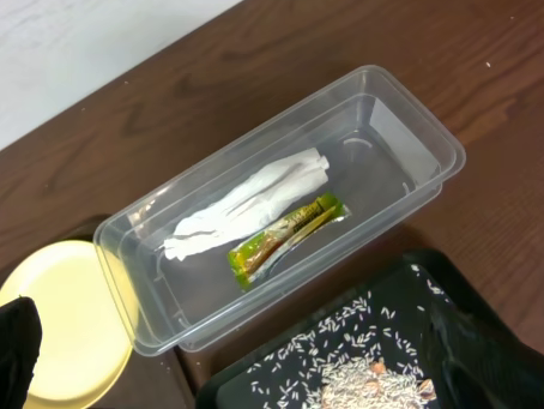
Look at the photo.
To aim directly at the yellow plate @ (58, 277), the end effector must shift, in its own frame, down.
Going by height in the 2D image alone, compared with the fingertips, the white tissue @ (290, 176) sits higher.
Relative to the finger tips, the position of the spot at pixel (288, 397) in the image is lower.
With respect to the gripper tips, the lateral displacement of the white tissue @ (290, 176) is 7 centimeters to the right.
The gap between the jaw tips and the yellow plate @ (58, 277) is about 43 centimeters.
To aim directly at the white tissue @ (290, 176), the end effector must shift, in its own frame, down.
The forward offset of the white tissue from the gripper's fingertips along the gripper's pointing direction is 32 centimeters.
